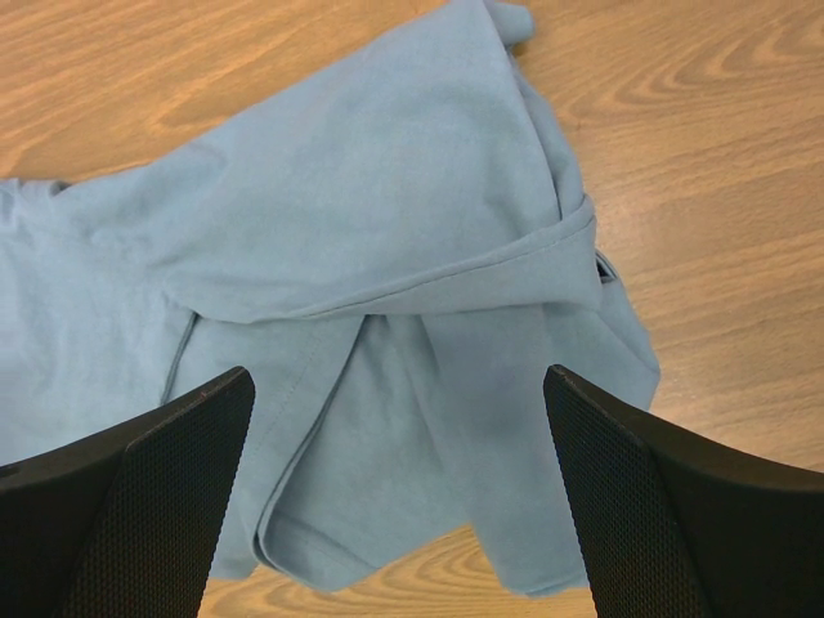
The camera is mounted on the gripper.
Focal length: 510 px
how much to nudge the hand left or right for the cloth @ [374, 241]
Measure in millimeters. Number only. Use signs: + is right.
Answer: -11
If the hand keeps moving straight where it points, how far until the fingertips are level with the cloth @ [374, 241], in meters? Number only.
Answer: 0.085
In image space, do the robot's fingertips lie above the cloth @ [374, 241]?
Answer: no
